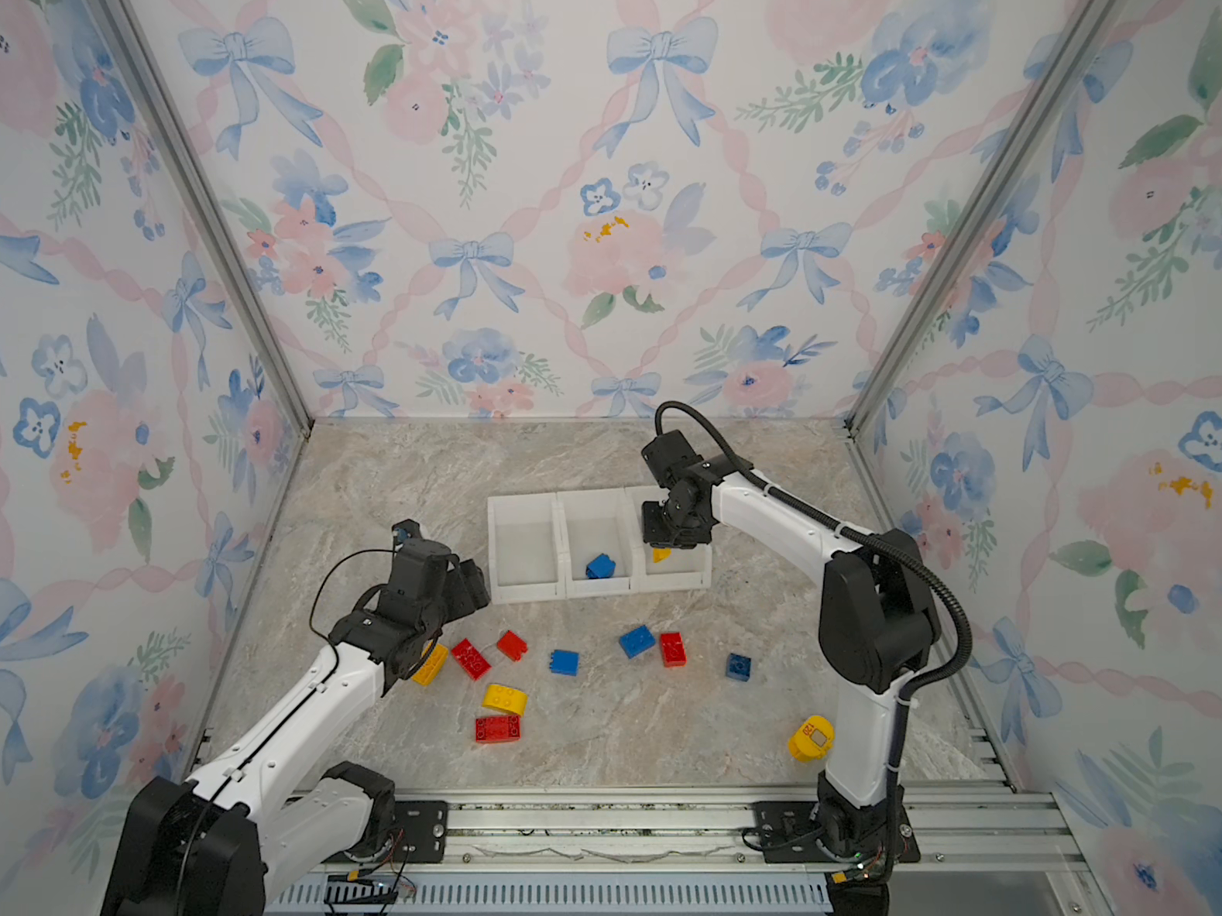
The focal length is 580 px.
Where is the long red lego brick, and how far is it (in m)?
(472, 660), 0.889 m
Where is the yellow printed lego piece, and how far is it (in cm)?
(811, 742), 80.1 cm
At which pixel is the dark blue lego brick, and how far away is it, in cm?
(739, 667), 88.2 cm
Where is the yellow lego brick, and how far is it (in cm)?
(514, 700), 85.3 cm
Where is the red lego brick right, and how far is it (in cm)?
(671, 643), 91.1 cm
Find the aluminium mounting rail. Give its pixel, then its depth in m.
(502, 857), 0.741 m
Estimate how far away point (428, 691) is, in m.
0.874
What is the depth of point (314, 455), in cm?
117.7
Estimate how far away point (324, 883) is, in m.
0.724
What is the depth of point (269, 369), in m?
1.119
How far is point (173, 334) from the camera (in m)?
0.847
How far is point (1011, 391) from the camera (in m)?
0.855
